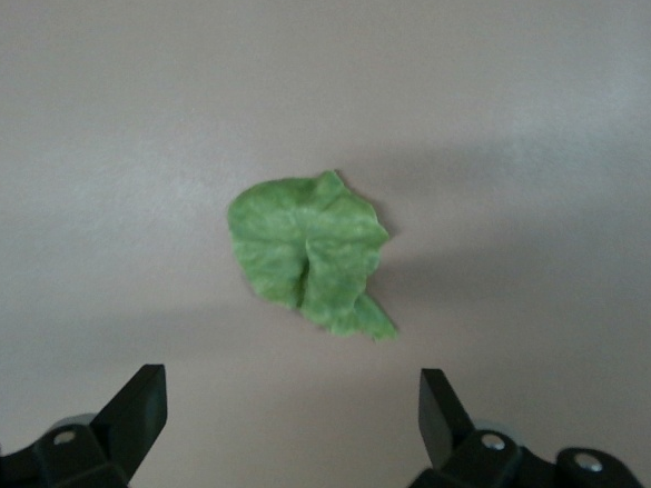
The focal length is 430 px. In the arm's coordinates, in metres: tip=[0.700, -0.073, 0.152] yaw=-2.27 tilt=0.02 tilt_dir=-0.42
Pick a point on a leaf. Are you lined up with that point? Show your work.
Leaf: at (308, 238)
Going straight down, the gripper lands at: (307, 301)
Gap right in the picture ≈ 0.002 m
Gap up in the picture ≈ 0.045 m
Picture right, in the arm's axes = (cos(yaw), sin(yaw)) = (cos(-2.27), sin(-2.27)) = (-0.644, -0.765)
Picture up, in the arm's axes = (-sin(yaw), cos(yaw)) = (0.765, -0.644)
Move = gap right * picture right + gap up * picture up = 0.002 * (-0.644, -0.765) + 0.045 * (0.765, -0.644) = (0.033, -0.031) m
Goal = tip + move = (0.700, -0.073) + (0.033, -0.031) = (0.733, -0.104) m
Distance to move = sqrt(0.033^2 + (-0.031)^2) = 0.045 m
Lined up (within 0.02 m)? 0.045 >= 0.02, so no
